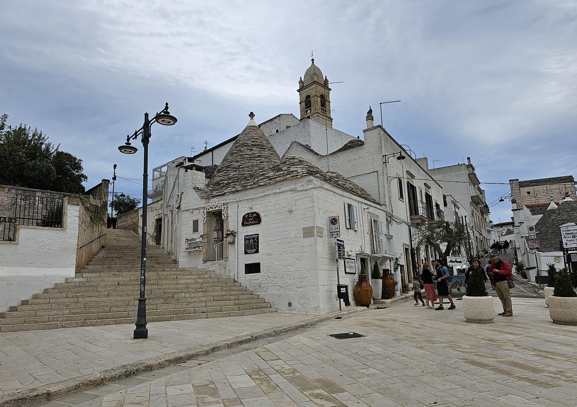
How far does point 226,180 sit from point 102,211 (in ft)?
27.6

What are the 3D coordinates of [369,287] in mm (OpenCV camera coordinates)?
(2929, 3010, 13750)

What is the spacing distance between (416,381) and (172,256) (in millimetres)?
16460

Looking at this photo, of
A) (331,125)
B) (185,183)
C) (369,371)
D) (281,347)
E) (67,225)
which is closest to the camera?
(369,371)

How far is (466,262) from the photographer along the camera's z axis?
2634 centimetres

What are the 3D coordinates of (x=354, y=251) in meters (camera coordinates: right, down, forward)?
(2.59, 1.87, 14.88)

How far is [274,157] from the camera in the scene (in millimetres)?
19781

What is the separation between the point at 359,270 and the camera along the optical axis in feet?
49.4

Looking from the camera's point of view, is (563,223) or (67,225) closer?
(67,225)

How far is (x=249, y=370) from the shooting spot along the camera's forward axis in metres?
5.18

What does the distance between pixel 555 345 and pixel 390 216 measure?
1272cm

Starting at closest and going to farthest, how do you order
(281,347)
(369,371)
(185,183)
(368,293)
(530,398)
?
(530,398), (369,371), (281,347), (368,293), (185,183)

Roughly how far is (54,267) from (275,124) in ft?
75.4

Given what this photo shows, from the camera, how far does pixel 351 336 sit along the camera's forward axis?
7.68m

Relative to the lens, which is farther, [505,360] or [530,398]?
[505,360]

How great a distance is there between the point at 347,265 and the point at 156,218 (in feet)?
62.1

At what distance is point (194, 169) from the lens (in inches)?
708

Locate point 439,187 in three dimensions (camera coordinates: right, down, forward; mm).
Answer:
(12197, -1298, 30734)

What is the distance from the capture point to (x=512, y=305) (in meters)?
11.9

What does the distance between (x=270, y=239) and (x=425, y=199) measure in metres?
15.8

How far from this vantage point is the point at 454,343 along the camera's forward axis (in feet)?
21.7

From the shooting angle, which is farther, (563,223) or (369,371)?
(563,223)

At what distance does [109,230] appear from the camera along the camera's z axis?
27.3m
